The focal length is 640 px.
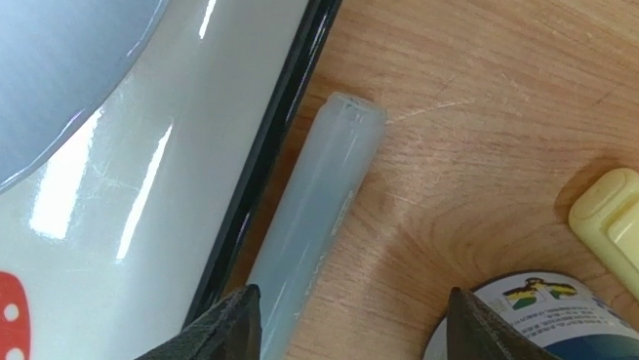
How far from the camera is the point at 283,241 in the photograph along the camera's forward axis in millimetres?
163

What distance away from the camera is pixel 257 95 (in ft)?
0.510

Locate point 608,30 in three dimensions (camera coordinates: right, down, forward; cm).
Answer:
(7.7, -4.0, 16.7)

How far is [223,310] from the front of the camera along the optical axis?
12.4 cm

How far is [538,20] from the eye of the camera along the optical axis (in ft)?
0.538

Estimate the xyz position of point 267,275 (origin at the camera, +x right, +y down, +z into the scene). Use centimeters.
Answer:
(-1.3, 2.5, 16.6)

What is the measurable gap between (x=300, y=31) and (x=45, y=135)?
6.0cm

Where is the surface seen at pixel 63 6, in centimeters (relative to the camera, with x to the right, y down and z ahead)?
(-4.3, -2.9, 11.1)

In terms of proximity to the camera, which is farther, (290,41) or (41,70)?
(290,41)

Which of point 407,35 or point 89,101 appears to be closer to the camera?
point 89,101

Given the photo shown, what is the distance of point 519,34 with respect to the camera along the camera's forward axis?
165 millimetres

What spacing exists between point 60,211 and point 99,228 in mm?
10

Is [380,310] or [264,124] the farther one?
[380,310]

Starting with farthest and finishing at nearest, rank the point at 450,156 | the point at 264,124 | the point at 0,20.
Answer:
1. the point at 450,156
2. the point at 264,124
3. the point at 0,20

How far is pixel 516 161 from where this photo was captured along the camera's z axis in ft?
0.576

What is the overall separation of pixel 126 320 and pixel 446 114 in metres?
0.102

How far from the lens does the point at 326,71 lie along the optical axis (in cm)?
16.2

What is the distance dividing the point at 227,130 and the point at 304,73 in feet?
0.080

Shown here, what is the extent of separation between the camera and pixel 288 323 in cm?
17.2

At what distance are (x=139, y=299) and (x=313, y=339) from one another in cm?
5.1

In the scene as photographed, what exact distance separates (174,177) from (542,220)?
0.344ft

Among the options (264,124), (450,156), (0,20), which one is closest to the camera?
(0,20)

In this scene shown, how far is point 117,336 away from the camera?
0.172m
